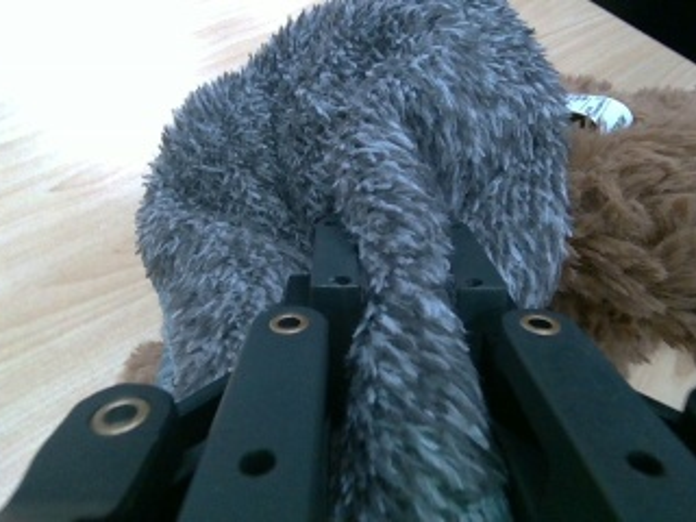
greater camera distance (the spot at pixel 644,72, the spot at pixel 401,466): the spot at pixel 644,72
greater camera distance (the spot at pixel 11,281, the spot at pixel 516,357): the spot at pixel 11,281
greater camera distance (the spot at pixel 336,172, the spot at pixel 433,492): the spot at pixel 336,172
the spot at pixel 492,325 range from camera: 0.084 m
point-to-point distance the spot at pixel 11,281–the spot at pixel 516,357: 0.241 m
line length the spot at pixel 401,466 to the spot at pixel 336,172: 0.061 m
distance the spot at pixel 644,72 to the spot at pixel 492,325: 0.412 m
